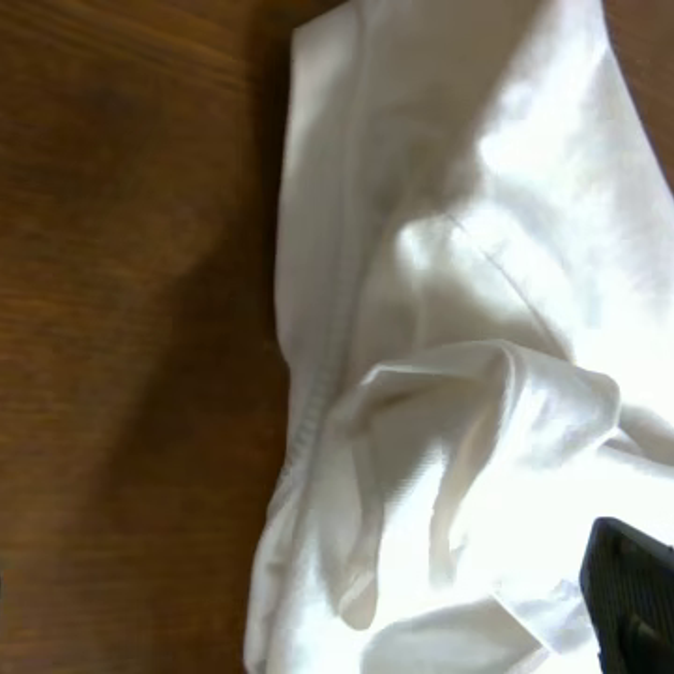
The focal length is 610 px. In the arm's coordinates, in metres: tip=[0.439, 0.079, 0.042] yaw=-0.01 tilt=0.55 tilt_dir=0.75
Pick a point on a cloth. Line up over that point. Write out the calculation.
Cloth: at (540, 386)
Going straight down, the gripper lands at: (196, 459)
Offset right in the image: about 0.059 m
Offset up in the image: about 0.022 m
Image right, in the arm's axes = (cos(yaw), sin(yaw)) = (cos(-0.01), sin(-0.01)) = (1.000, -0.010)
Image up, in the arm's axes = (-sin(yaw), cos(yaw)) = (0.010, 1.000)
Move = offset right * image right + offset up * image up = 0.059 * (1.000, -0.010) + 0.022 * (0.010, 1.000) = (0.059, 0.021) m
Goal = tip + move = (0.439, 0.079) + (0.059, 0.021) = (0.498, 0.100) m
Length of the move = sqrt(0.059^2 + 0.021^2) = 0.063 m
Lined up before moving (within 0.02 m)? 0.063 >= 0.02, so no
